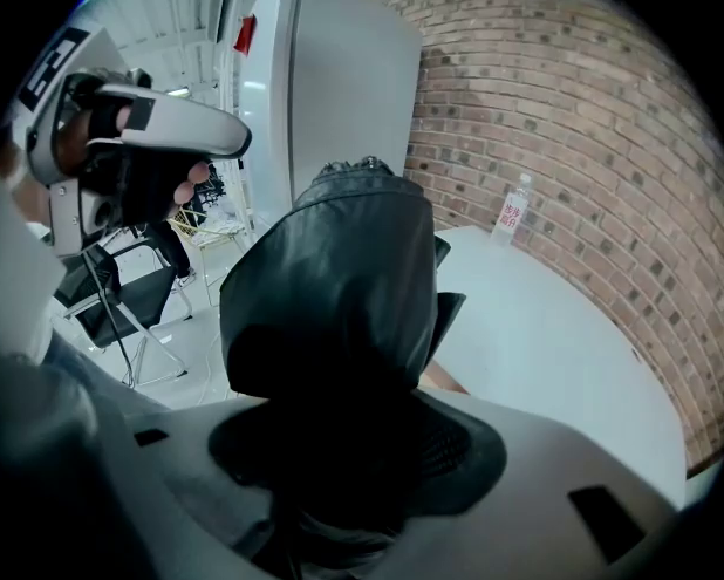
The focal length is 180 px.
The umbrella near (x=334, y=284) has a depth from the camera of 7.5 centimetres.
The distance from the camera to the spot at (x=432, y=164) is 61.8 centimetres.
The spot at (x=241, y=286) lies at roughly 7.8 centimetres from the camera.
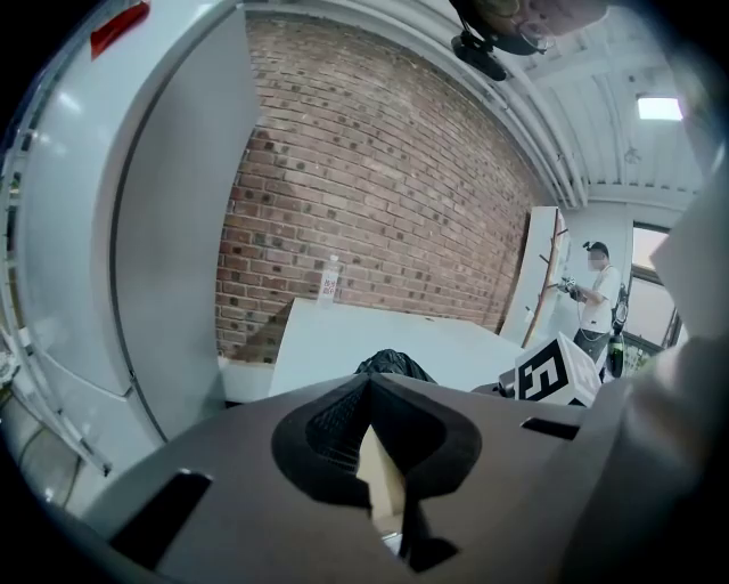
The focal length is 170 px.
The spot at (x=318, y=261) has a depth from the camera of 75.3 centimetres.
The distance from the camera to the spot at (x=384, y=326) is 69.6 centimetres.
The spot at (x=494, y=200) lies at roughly 101.7 centimetres from the camera.
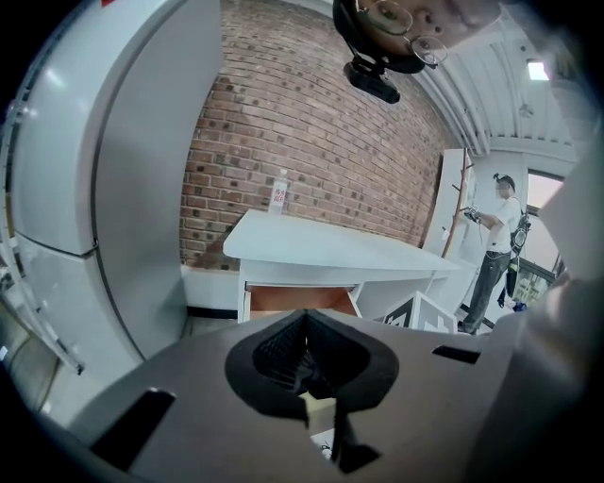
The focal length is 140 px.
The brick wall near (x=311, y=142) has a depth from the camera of 70.9 centimetres.
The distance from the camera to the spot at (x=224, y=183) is 64.0 centimetres.
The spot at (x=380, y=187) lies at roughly 95.0 centimetres from the camera.
